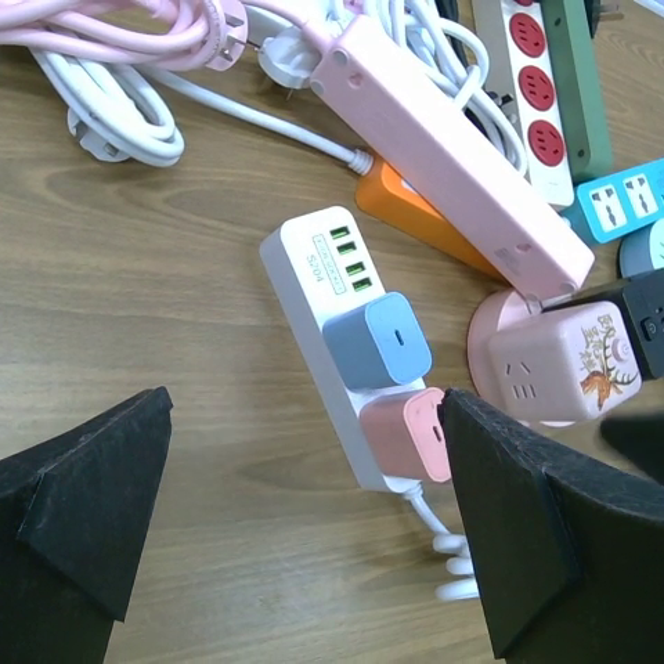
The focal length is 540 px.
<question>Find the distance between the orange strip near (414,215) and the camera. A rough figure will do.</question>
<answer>34 cm</answer>
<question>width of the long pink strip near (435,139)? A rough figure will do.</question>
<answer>5 cm</answer>
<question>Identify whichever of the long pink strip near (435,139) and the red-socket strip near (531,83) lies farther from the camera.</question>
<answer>the red-socket strip</answer>
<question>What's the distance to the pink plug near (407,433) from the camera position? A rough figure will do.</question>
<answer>25 cm</answer>
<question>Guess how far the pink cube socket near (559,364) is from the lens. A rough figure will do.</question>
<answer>29 cm</answer>
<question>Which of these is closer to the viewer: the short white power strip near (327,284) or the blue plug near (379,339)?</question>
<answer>the blue plug</answer>
